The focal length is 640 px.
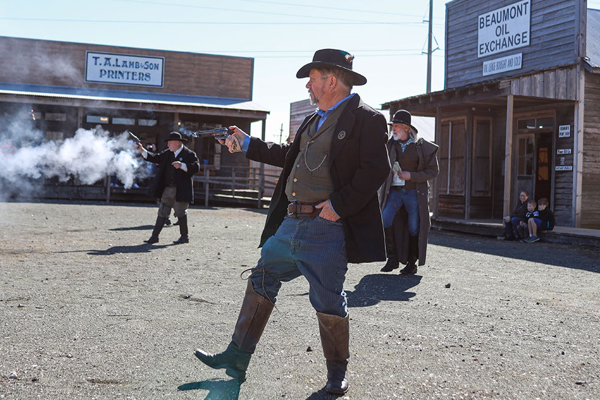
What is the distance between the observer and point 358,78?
12.5 ft

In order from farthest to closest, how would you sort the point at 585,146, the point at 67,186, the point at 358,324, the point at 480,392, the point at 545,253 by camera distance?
the point at 67,186, the point at 585,146, the point at 545,253, the point at 358,324, the point at 480,392

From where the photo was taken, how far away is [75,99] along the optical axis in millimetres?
22265

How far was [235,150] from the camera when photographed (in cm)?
417

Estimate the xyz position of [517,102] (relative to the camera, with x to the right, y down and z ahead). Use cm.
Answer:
(539, -241, 1579)

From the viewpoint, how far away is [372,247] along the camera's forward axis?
3589mm

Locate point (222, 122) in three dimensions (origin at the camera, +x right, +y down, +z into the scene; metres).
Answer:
(-3.39, -3.37, 27.67)

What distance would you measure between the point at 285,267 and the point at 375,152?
851 millimetres

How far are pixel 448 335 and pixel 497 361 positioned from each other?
0.70 metres

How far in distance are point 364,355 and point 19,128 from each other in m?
23.7

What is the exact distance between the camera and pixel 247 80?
28466 millimetres

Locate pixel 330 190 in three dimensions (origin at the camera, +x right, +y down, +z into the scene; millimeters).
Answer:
(176, -54, 3646)

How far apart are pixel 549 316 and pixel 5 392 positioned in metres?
4.47

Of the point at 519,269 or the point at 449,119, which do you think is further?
the point at 449,119

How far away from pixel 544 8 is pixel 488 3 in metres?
2.43

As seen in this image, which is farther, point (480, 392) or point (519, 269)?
point (519, 269)

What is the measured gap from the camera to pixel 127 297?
601 cm

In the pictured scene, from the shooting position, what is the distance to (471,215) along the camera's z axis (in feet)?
56.8

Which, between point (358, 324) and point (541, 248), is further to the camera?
point (541, 248)

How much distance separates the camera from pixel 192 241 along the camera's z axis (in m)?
11.0

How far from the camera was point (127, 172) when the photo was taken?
22852 mm

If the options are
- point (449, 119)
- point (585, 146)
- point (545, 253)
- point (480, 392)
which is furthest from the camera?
point (449, 119)

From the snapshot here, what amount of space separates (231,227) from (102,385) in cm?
1059
